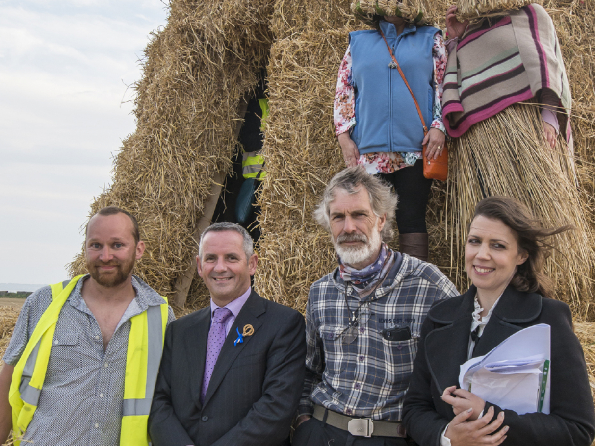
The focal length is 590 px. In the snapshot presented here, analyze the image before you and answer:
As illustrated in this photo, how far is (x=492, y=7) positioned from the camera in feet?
9.26

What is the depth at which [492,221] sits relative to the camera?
6.29 ft

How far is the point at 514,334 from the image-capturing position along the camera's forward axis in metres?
1.72

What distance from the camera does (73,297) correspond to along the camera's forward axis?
256cm

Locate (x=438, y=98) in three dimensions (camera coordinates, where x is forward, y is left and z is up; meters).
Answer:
(2.96, -0.71, 0.63)

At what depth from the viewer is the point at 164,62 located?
4842 millimetres

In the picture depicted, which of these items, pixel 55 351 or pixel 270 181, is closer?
pixel 55 351

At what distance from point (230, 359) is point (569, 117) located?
2134 mm

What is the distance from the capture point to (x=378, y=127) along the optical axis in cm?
288

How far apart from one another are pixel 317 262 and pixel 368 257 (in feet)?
4.08

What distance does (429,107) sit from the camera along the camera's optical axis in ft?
9.62

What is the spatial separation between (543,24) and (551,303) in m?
1.66

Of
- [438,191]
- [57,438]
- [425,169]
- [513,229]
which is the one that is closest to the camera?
[513,229]

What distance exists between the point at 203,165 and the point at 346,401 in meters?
2.91

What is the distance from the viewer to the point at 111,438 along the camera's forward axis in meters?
2.39

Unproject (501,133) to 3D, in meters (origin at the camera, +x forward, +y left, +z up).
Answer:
(2.89, -1.00, 0.44)

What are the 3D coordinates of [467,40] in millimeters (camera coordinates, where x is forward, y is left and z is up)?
(2935, -850, 916)

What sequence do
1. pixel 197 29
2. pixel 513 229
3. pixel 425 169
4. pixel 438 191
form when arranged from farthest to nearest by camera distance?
pixel 197 29 → pixel 438 191 → pixel 425 169 → pixel 513 229

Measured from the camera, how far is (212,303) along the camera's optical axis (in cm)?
248

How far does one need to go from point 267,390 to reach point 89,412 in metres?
0.75

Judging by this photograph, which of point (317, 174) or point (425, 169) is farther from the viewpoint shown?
point (317, 174)

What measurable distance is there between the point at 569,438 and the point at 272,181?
7.90 feet
